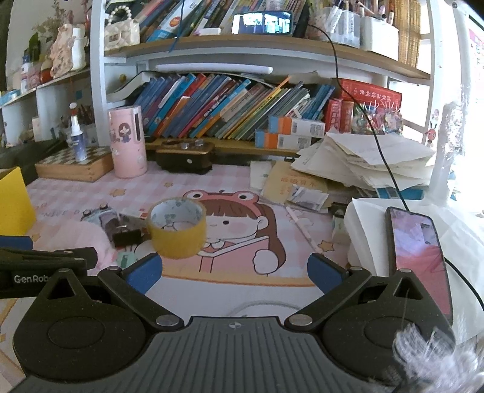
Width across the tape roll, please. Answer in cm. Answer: 7.5 centimeters.
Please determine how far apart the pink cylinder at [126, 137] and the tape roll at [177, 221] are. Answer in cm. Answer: 24.4 centimeters.
